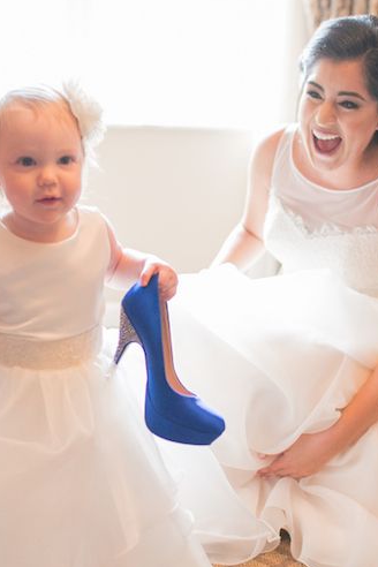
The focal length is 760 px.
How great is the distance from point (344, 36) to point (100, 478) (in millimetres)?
992

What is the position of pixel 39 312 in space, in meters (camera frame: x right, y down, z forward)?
(-0.23, 0.05, 1.16)

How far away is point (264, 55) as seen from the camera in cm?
305

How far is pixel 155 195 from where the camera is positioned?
10.2 ft

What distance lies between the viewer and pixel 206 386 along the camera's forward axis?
1.54 m

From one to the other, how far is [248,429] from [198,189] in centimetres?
174

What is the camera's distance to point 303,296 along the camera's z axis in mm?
1692

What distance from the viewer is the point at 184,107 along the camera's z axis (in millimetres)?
3118

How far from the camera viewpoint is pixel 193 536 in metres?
1.26

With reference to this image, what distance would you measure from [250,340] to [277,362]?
70 millimetres

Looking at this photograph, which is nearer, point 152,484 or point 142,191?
point 152,484

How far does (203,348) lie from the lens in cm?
155

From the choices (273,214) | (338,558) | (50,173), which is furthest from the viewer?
(273,214)

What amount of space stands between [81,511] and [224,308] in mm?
621

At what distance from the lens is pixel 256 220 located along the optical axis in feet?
6.45

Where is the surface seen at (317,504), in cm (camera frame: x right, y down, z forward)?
(25, 44, 153)

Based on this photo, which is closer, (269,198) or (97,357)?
(97,357)

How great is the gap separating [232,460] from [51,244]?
617 millimetres

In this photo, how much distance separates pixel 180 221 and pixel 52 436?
6.79 ft

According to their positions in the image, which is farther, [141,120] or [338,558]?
[141,120]

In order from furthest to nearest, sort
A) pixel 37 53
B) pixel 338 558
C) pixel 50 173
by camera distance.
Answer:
pixel 37 53 > pixel 338 558 > pixel 50 173

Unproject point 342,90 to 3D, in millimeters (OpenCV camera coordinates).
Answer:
(312, -393, 1542)

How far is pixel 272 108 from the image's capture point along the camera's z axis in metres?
2.99
